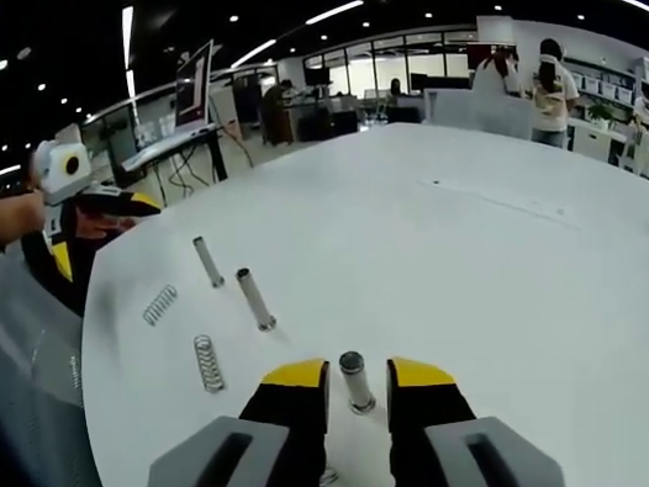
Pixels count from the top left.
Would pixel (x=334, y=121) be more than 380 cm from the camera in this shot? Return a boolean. true
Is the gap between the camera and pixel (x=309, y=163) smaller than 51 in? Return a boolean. true
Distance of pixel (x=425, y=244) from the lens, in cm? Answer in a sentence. Pixel (x=425, y=244) is at a depth of 27.0 cm.
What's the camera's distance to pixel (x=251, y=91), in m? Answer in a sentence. In camera coordinates, pixel (x=251, y=91) has a depth of 4.911 m.
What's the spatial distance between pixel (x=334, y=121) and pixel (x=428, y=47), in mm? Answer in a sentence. distance from pixel (x=334, y=121) to pixel (x=428, y=47) is roughly 2653 mm
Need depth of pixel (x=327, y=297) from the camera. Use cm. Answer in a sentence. Pixel (x=327, y=297) appears at a camera distance of 22.9 cm.
